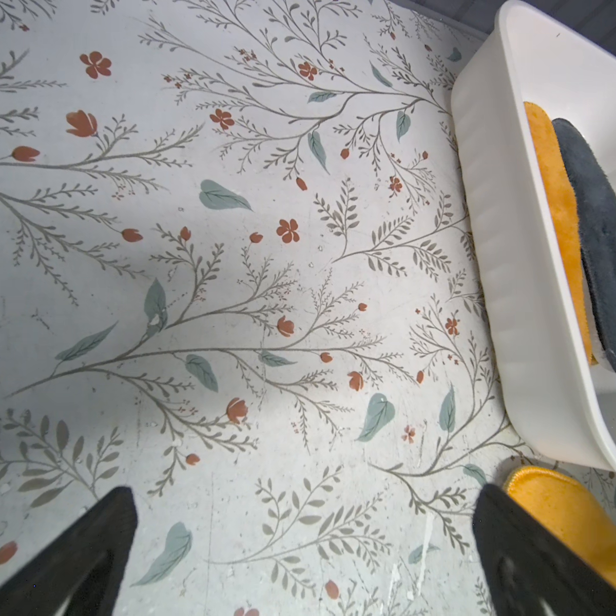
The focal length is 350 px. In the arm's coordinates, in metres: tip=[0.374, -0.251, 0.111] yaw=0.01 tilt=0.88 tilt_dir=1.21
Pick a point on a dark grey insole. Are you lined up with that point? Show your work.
Dark grey insole: at (611, 267)
Where the gripper would land if lowered straight down: (228, 470)
Gap right in the picture ~ 0.328 m
Gap up in the picture ~ 0.150 m
Picture right, in the arm's axes = (cos(yaw), sin(yaw)) = (cos(0.01), sin(0.01)) = (1.000, 0.010)
Picture up, in the arm's axes = (-sin(yaw), cos(yaw)) = (-0.010, 1.000)
Move = gap right * picture right + gap up * picture up = 0.328 * (1.000, 0.010) + 0.150 * (-0.010, 1.000) = (0.327, 0.153) m
Goal = tip + move = (0.374, -0.251) + (0.327, 0.153) = (0.701, -0.098) m
Length of the move = sqrt(0.327**2 + 0.153**2) = 0.361 m
Lined up (within 0.02 m)? 0.361 >= 0.02, so no
